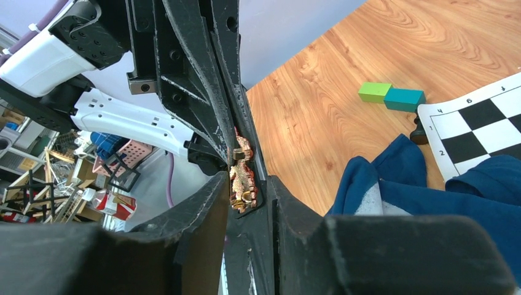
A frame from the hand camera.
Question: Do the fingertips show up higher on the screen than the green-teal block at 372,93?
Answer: No.

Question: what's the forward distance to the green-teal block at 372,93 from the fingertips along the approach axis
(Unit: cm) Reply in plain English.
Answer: The fingertips would draw even with the green-teal block at 372,93 after a forward move of 26.4 cm.

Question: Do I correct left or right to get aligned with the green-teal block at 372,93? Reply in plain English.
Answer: Measured against the claw, the green-teal block at 372,93 lies right.

